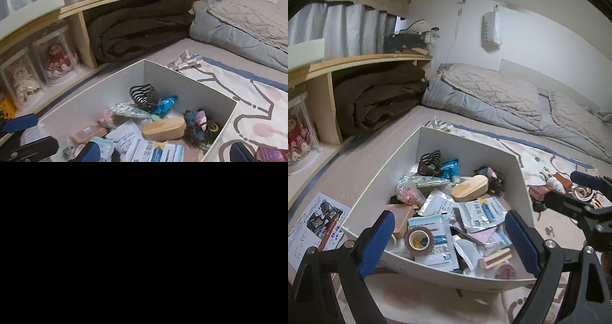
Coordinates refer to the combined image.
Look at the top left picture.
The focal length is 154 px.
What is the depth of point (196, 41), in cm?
81.4
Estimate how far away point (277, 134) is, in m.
0.315
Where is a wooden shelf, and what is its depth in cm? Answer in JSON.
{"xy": [77, 5], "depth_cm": 40.0}
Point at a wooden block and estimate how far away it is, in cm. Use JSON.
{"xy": [164, 128], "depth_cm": 28.7}
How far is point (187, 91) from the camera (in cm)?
35.2
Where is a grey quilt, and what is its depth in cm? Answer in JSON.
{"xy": [276, 32], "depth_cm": 57.3}
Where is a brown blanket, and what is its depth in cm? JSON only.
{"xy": [139, 32], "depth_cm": 57.2}
